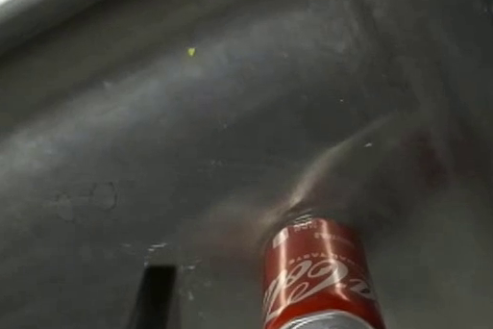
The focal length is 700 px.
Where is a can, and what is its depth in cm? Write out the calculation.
Position in the image: (320, 285)
Edge pixels: (262, 316), (382, 316)
Apparent span = 382 - 262 = 120 px
Real span ≈ 5.4 cm
Distance = focal length × real span / apparent span = 700 × 5.4 / 120 = 31.5 cm
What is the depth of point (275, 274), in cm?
35.3
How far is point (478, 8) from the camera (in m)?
0.242
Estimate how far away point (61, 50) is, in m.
0.358
